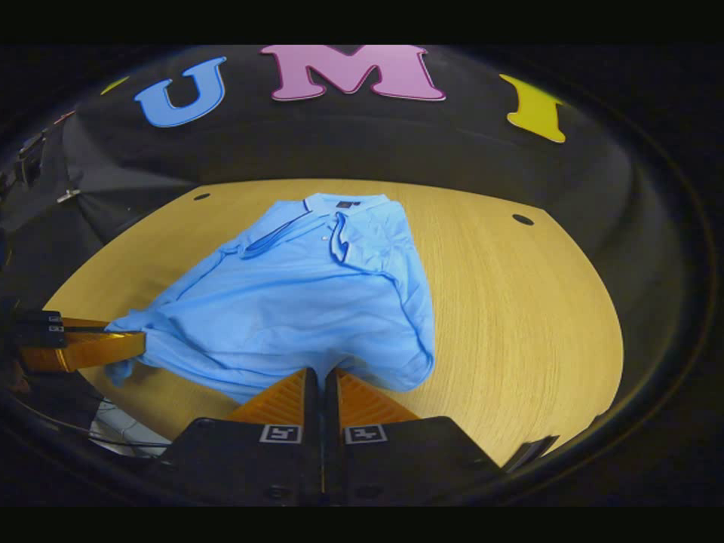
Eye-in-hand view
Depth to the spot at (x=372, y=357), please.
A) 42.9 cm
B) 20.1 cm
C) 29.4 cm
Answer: B
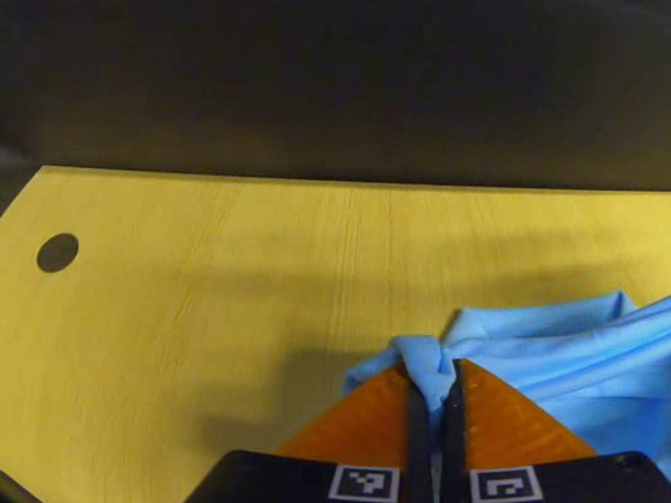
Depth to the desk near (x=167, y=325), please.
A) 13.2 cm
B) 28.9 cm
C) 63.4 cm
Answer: B
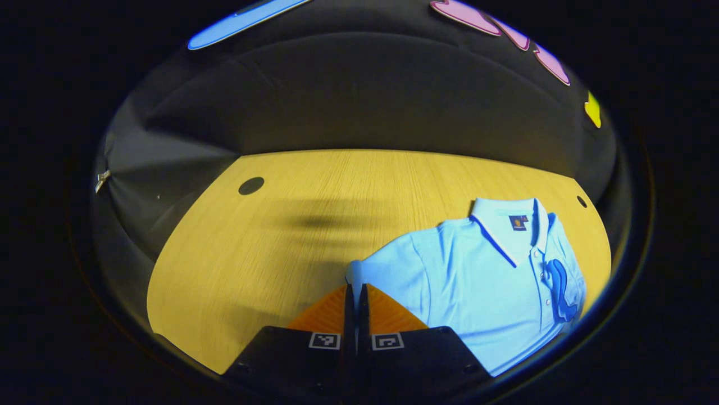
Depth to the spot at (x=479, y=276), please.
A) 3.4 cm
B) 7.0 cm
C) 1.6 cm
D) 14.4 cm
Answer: D
